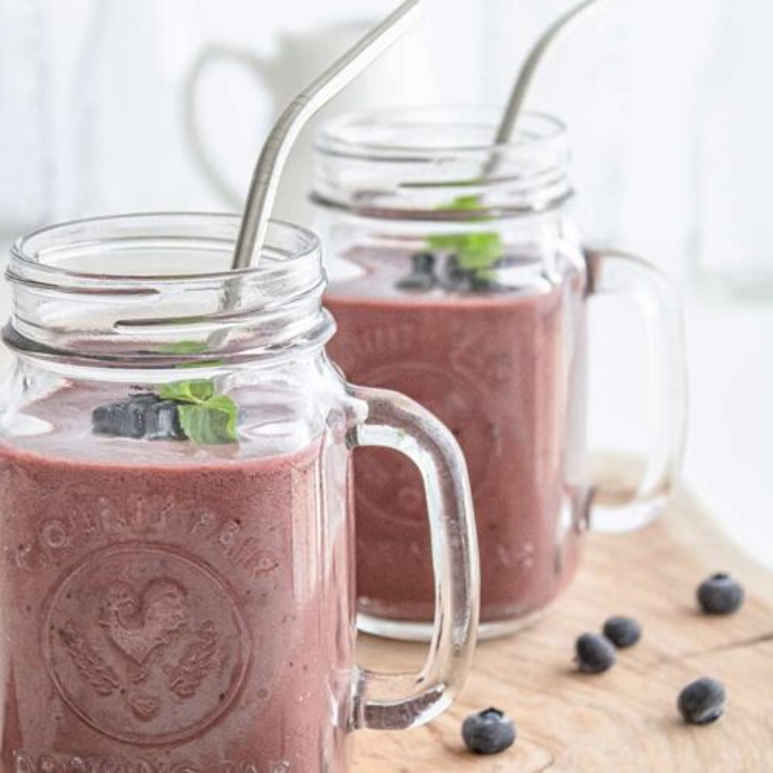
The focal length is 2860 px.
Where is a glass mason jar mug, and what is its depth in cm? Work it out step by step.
Location: (480, 347)
Opposite edges: (438, 110), (526, 620)
Span in the image = sqrt((526 - 438)^2 + (620 - 110)^2) = 518 px
True span ≈ 13.8 cm
Depth = focal length * true span / span in the image = 2860 * 13.8 / 518 = 76.2 cm
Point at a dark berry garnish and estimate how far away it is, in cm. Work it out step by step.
Location: (139, 419)
Opposite edges: (91, 416), (178, 421)
Span in the image = sqrt((178 - 91)^2 + (421 - 416)^2) = 87 px
True span ≈ 1.9 cm
Depth = focal length * true span / span in the image = 2860 * 1.9 / 87 = 62.5 cm
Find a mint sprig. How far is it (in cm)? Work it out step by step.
Location: (203, 412)
Opposite edges: (163, 384), (237, 439)
Span in the image = sqrt((237 - 163)^2 + (439 - 384)^2) = 92 px
True span ≈ 2.1 cm
Depth = focal length * true span / span in the image = 2860 * 2.1 / 92 = 65.3 cm
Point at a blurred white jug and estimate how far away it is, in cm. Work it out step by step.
Location: (280, 85)
Opposite edges: (190, 144), (425, 48)
Span in the image = sqrt((425 - 190)^2 + (144 - 48)^2) = 254 px
True span ≈ 8.7 cm
Depth = focal length * true span / span in the image = 2860 * 8.7 / 254 = 98.0 cm
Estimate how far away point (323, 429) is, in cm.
65.4
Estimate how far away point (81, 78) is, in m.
1.105
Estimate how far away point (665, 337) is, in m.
0.803
